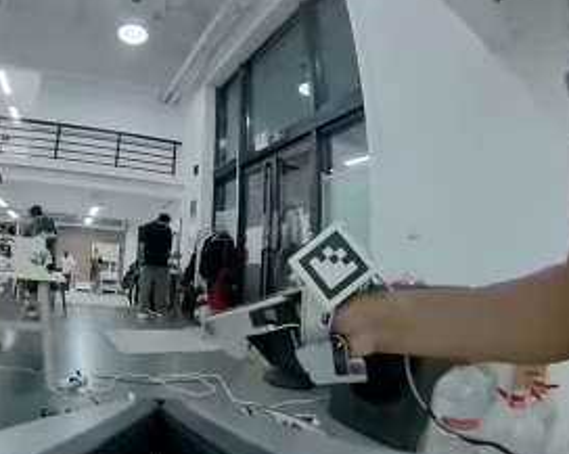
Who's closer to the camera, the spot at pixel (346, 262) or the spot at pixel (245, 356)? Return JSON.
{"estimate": "spot at pixel (346, 262)"}

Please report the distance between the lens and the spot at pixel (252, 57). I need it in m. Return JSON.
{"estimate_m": 5.27}

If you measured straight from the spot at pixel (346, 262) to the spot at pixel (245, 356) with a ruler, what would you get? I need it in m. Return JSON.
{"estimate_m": 2.96}

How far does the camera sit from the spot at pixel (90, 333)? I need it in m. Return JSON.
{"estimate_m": 2.93}

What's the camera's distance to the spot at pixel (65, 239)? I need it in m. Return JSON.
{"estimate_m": 5.16}

